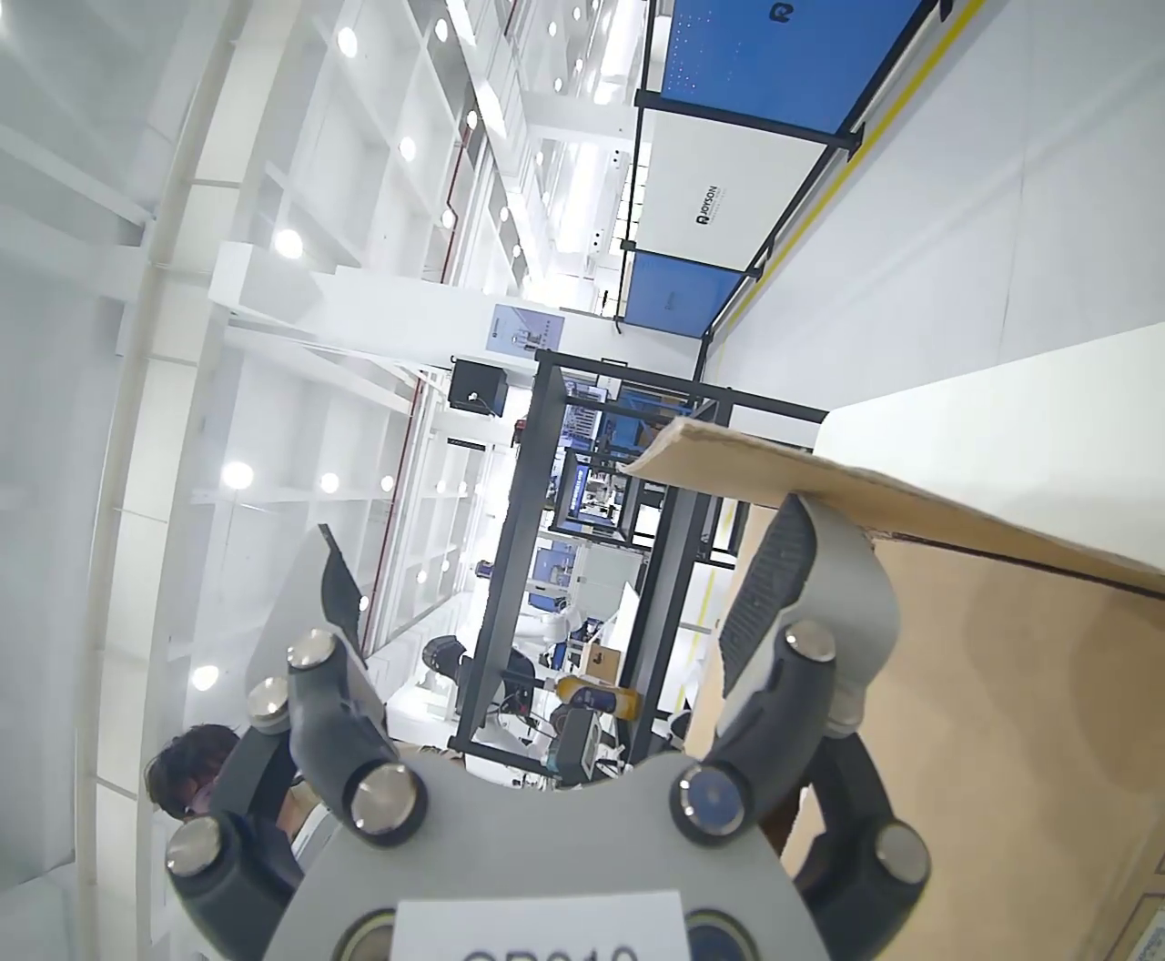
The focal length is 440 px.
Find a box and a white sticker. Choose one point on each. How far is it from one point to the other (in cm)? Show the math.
Box: at (1013, 732), depth ≈ 10.8 cm
White sticker: at (612, 925), depth ≈ 4.5 cm
Gap in the image plane ≈ 11.7 cm
Depth gap = 10.8 - 4.5 = 6.3 cm
Distance = √(gap in the image plane² + depth gap²) = √(11.7² + 6.3²) = 13.3 cm
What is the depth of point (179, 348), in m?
2.918
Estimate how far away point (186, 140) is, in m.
2.613
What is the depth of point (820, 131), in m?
2.106
